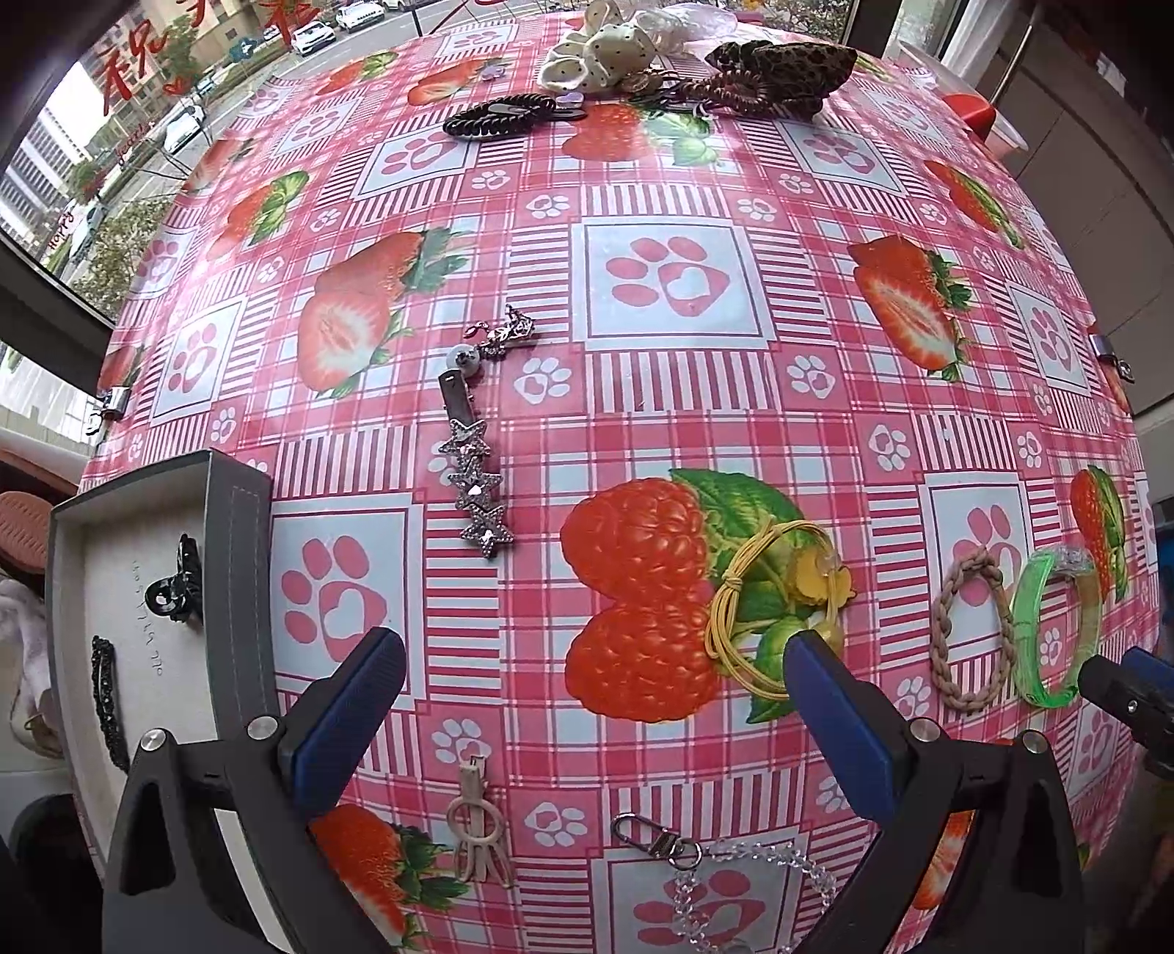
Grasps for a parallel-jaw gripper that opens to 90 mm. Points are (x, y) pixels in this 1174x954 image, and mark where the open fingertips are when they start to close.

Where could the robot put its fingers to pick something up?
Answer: [[420, 477], [528, 442]]

